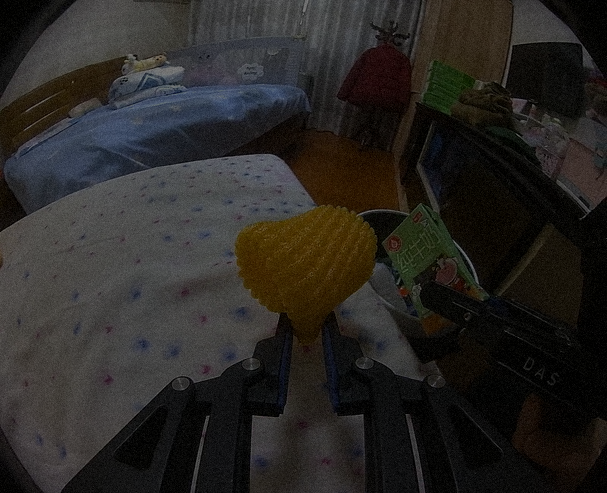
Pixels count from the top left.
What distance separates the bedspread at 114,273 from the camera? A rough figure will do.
167 millimetres.
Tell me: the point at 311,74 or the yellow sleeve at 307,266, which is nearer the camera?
The yellow sleeve at 307,266.
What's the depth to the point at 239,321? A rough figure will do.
163 millimetres.
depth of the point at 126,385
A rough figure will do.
108 millimetres.
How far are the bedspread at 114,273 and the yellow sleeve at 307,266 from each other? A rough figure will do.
195 millimetres.
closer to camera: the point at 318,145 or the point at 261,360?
The point at 261,360.
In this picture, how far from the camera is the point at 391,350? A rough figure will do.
161 millimetres.
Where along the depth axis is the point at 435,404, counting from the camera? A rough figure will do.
54 millimetres.
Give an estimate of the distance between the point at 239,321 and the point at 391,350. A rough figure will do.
116 millimetres.
